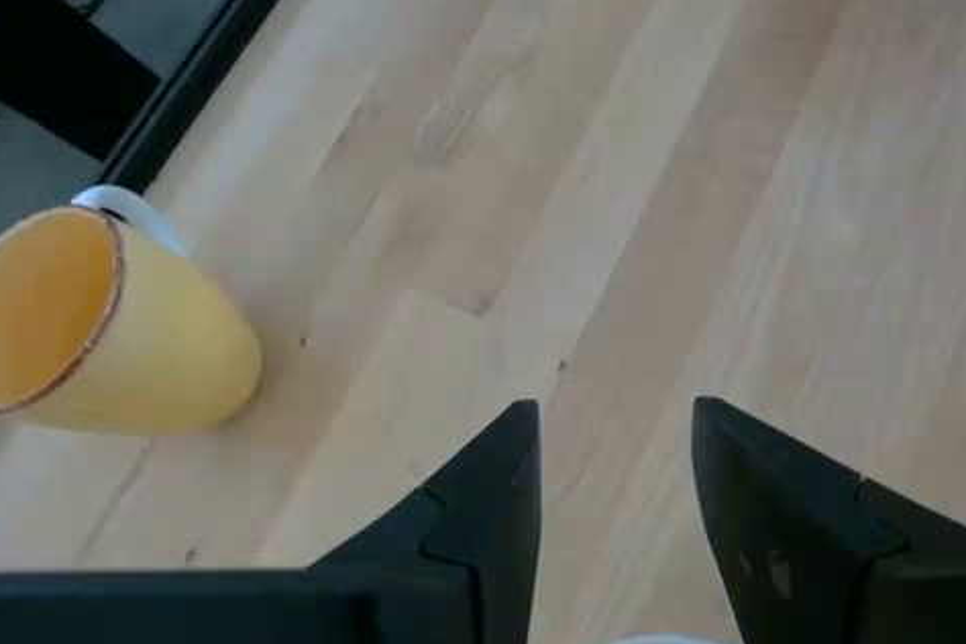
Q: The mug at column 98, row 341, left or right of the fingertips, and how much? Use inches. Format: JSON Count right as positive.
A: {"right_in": -6.9}
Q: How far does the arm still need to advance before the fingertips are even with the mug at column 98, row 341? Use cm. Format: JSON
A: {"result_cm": 12.1}
